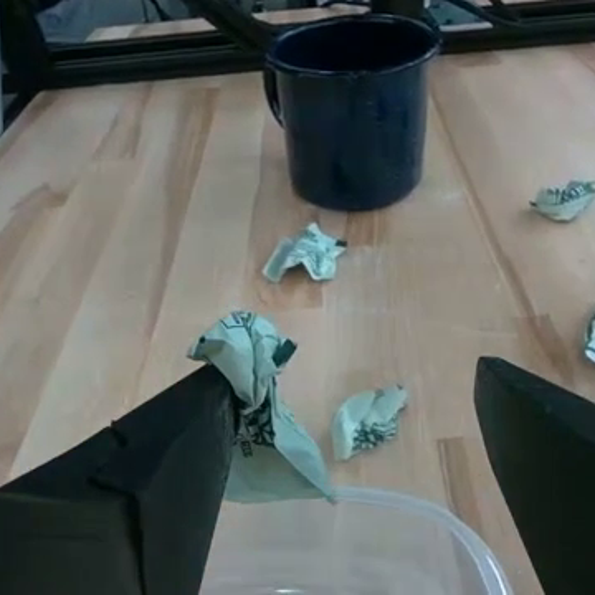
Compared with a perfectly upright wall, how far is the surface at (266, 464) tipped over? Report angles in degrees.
13 deg
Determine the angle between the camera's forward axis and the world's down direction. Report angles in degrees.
46 deg
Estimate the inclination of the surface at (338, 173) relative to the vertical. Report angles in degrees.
1 deg
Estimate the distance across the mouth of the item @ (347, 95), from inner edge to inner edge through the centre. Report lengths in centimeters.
8.5 cm
